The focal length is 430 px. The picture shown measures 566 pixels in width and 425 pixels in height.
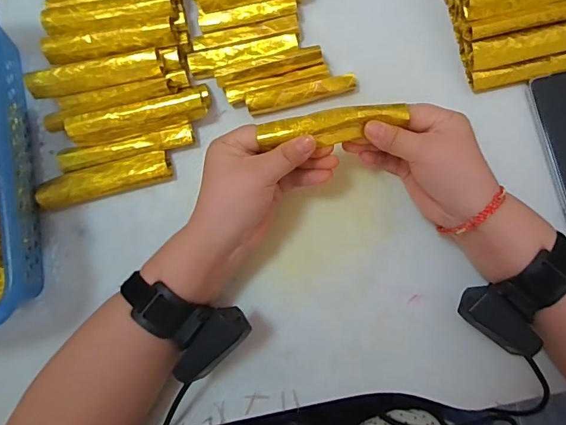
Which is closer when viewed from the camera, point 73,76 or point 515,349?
point 515,349

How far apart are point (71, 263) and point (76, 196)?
6.7cm

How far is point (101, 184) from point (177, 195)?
0.072m

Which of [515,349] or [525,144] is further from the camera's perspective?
[525,144]

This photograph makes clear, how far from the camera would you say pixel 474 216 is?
1.133 feet

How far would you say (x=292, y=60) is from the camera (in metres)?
0.444

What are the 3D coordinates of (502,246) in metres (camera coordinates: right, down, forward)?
(0.180, 0.028, 0.339)

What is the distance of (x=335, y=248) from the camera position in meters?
0.427

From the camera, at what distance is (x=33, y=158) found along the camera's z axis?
1.533 feet

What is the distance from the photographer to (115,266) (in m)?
0.464

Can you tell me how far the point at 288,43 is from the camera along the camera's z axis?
1.496ft

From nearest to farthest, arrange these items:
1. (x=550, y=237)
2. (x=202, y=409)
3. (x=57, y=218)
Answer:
(x=550, y=237), (x=202, y=409), (x=57, y=218)

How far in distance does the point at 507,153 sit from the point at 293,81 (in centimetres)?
23.5

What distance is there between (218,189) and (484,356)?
0.976 ft

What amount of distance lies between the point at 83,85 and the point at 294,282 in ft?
0.946

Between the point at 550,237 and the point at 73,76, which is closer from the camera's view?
the point at 550,237

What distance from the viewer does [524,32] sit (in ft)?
1.340

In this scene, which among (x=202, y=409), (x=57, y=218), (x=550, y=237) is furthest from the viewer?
(x=57, y=218)

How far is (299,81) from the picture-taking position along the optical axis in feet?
1.461

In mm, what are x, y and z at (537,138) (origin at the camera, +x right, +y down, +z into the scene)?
(258, -75, 415)

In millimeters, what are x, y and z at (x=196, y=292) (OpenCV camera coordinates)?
(-72, 67, 374)

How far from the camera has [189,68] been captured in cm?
46.1

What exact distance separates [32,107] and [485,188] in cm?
46.2
